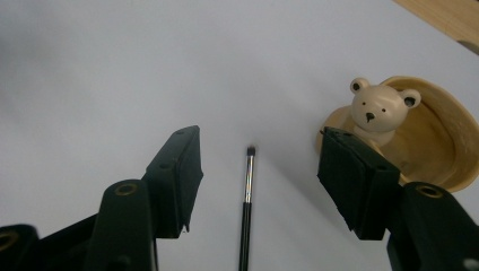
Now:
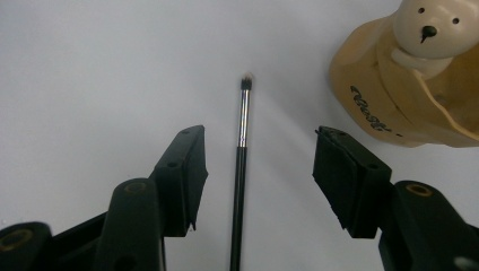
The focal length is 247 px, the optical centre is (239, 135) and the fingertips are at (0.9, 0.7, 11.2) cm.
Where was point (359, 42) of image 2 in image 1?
[335, 121]
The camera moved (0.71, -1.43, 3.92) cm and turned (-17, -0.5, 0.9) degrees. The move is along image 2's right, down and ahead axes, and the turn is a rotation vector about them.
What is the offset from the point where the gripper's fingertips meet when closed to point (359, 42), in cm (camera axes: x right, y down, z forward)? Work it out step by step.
Match in image 1: (335, 121)
Lens distortion: small
With the camera's turn undone = (335, 121) rotated by (17, 0.5, -0.9) degrees = (343, 42)
Disparity in x = 343 - 359 = -16 px
Pixels from centre = 343 - 239 = 104 px
Depth = (focal length × move right - pixels from centre × move ahead) / disparity = (247 × 0.71 - 104 × 3.92) / (-16) = (175.37 - 407.68) / (-16) = -232.31 / (-16) = 14.5 cm
Right of the camera = (x - centre x) × depth / focal length = (359 - 239) × 14.5 / 247 = 7.0 cm
Down from the camera = (y - centre y) × depth / focal length = (42 - 135) × 14.5 / 247 = -5.5 cm
From the fingertips = (right, down, depth) - fingertips = (7.0, -5.5, 14.5) - (0.9, 0.7, 11.2) = (6.1, -6.2, 3.3) cm
Would the fingertips close on that exact spot? no
